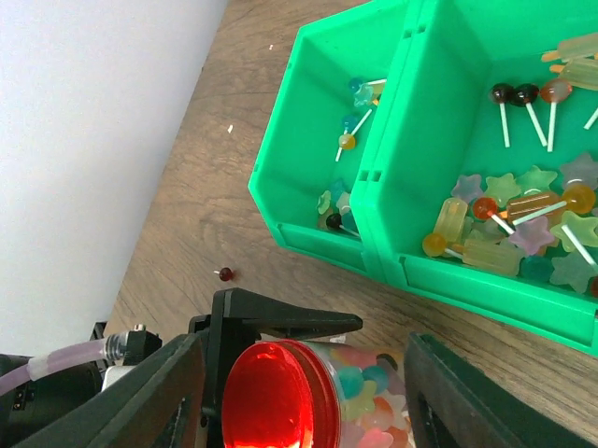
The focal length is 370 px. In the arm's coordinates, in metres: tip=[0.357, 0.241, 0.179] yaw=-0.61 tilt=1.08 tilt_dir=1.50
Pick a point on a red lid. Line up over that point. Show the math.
Red lid: pixel (278, 400)
Where the gripper would land: (507, 372)
Offset right in the picture ≈ -0.058 m
Offset up in the picture ≈ -0.013 m
Picture right, in the arm's axes = (cos(yaw), sin(yaw)) = (cos(-0.61), sin(-0.61)) = (0.820, -0.573)
Picture up, in the arm's axes = (-sin(yaw), cos(yaw)) = (0.573, 0.820)
Move = offset right * picture right + offset up * picture up = -0.058 * (0.820, -0.573) + (-0.013) * (0.573, 0.820) = (-0.055, 0.023) m
New position = tip + move = (0.357, 0.241) + (-0.055, 0.023) = (0.302, 0.264) m
Length of the move = sqrt((-0.055)^2 + 0.023^2) = 0.060 m
Lined up already (within 0.02 m)? 0.060 >= 0.02, so no
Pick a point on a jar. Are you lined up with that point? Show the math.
Jar: pixel (295, 394)
Where the gripper would land: (507, 372)
Offset right in the picture ≈ -0.048 m
Offset up in the picture ≈ -0.010 m
Picture right, in the arm's axes = (cos(yaw), sin(yaw)) = (cos(-0.61), sin(-0.61)) = (0.820, -0.573)
Picture up, in the arm's axes = (-sin(yaw), cos(yaw)) = (0.573, 0.820)
Move = offset right * picture right + offset up * picture up = -0.048 * (0.820, -0.573) + (-0.010) * (0.573, 0.820) = (-0.045, 0.019) m
New position = tip + move = (0.357, 0.241) + (-0.045, 0.019) = (0.312, 0.260) m
Length of the move = sqrt((-0.045)^2 + 0.019^2) = 0.049 m
Lined up (within 0.02 m)? 0.049 >= 0.02, so no
